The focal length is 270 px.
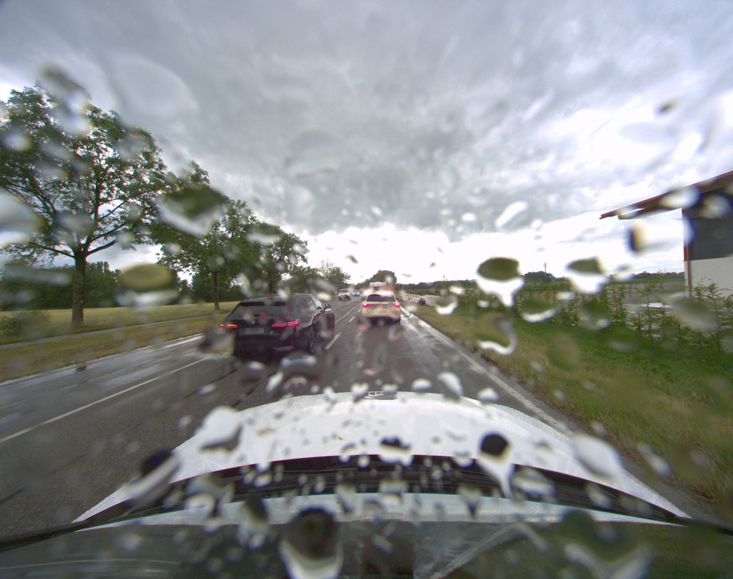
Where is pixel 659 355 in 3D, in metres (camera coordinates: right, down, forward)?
(6.64, 1.55, 6.34)

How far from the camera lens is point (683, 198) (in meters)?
20.7

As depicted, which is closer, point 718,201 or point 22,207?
point 22,207

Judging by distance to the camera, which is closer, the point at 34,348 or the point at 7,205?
the point at 34,348

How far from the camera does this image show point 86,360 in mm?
7346

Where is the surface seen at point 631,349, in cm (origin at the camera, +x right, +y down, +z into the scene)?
(658, 153, 694)

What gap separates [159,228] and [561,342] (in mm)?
19918

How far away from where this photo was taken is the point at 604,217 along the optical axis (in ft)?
71.9

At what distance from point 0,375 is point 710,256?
35.2 metres

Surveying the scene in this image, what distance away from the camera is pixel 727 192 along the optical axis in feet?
60.0

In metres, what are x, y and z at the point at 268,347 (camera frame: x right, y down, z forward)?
(-1.91, 1.10, 5.10)

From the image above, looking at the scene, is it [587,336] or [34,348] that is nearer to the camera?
[587,336]

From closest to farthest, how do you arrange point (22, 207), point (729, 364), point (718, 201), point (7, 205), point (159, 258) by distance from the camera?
point (729, 364) → point (7, 205) → point (22, 207) → point (718, 201) → point (159, 258)

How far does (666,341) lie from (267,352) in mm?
9743

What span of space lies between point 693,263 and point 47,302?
13164 cm

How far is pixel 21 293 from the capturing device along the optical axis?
254 ft

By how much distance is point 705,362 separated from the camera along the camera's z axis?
18.7ft

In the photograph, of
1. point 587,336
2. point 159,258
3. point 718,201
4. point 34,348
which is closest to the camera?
point 587,336

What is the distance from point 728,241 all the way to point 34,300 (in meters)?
134

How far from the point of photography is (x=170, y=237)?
51.8 ft

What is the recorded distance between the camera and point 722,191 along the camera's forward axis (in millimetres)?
18473

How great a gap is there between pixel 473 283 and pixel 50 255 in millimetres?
28593

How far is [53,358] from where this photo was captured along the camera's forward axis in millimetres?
8382
